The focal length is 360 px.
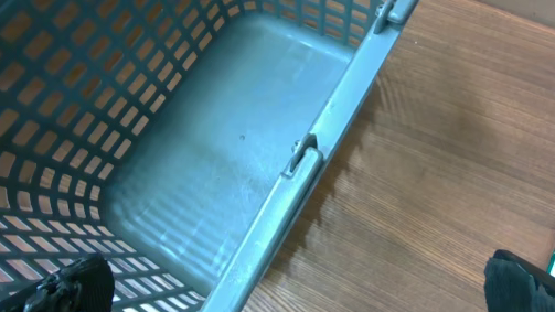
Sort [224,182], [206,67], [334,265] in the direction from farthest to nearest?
[206,67]
[224,182]
[334,265]

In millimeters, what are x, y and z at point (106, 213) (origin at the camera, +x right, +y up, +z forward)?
(-210, -70, 456)

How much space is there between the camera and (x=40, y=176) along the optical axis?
375mm

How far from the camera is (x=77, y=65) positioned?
0.364 meters

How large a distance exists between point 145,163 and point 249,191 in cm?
14.2

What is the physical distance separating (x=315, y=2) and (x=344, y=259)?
1.043ft

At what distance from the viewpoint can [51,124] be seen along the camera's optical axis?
1.205ft

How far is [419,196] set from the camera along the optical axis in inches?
17.11

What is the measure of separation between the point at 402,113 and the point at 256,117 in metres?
0.197

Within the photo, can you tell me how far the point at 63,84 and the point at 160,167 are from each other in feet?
0.496

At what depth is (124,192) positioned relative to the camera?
18.33 inches

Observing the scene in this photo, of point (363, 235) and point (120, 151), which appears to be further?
point (120, 151)

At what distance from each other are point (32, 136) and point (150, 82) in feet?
0.472

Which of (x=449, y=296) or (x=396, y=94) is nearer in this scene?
(x=449, y=296)

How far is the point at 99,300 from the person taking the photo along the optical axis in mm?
83

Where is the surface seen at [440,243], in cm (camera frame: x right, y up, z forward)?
(19.4, -10.3, 41.3)

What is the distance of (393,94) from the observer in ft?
1.596

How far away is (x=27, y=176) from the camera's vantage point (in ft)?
1.201

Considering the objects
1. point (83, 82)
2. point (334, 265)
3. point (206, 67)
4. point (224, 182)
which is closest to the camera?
point (83, 82)

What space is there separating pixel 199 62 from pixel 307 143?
354mm

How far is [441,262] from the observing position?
0.406m

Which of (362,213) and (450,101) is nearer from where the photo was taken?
(362,213)

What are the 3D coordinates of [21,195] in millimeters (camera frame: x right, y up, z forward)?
(-250, -39, 366)
